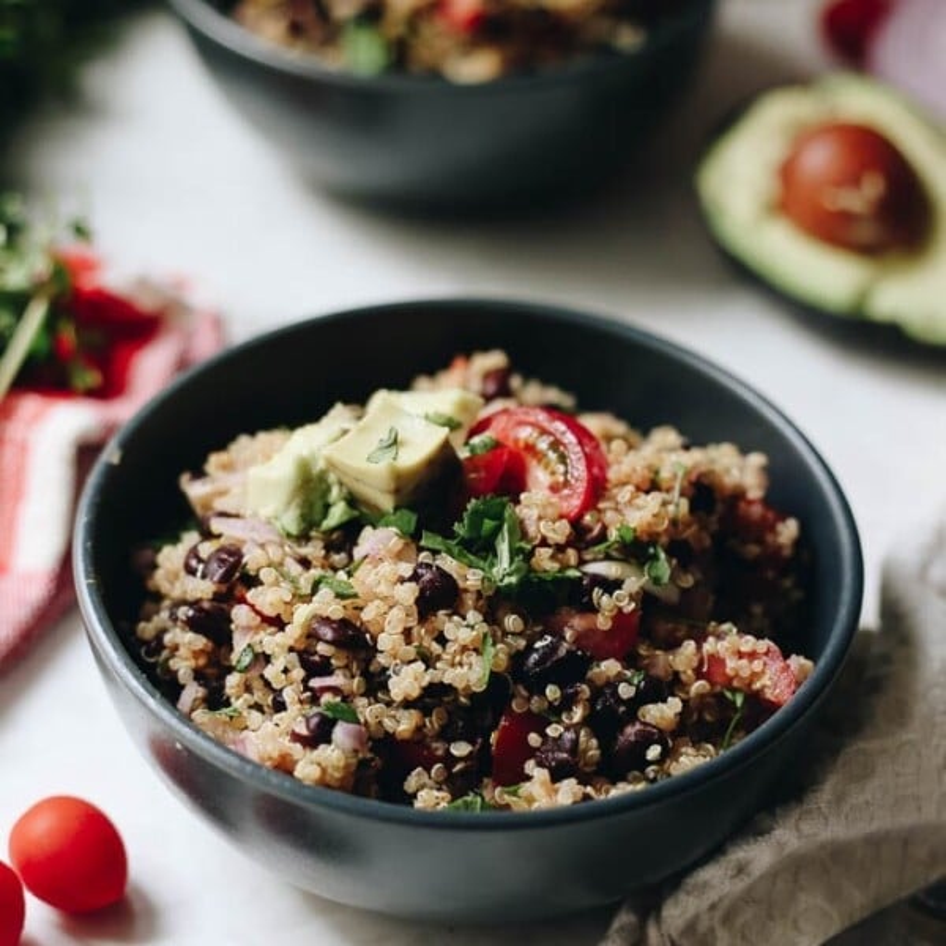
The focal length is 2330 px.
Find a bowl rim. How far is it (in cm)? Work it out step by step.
Position in the image: (476, 820)
Edge pixels: (79, 599), (861, 587)
Apparent size = √((861 - 79)² + (599 - 587)²) = 782 px
Physical size ≈ 15.2 cm
Distance = focal length × physical size / apparent size = 2330 × 15.2 / 782 = 45.3 cm
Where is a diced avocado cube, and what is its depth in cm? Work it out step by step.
Position in the image: (390, 454)
Edge pixels: (331, 470), (448, 434)
Apparent size = √((448 - 331)² + (470 - 434)²) = 122 px
Physical size ≈ 2.5 cm
Distance = focal length × physical size / apparent size = 2330 × 2.5 / 122 = 47.7 cm
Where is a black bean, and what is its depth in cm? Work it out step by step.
Position in the image: (554, 662)
Edge pixels: (522, 662), (590, 662)
Apparent size = 590 - 522 = 68 px
Physical size ≈ 1.3 cm
Distance = focal length × physical size / apparent size = 2330 × 1.3 / 68 = 44.5 cm
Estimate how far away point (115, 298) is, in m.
0.636
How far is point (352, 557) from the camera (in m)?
0.479
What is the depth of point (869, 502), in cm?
59.9
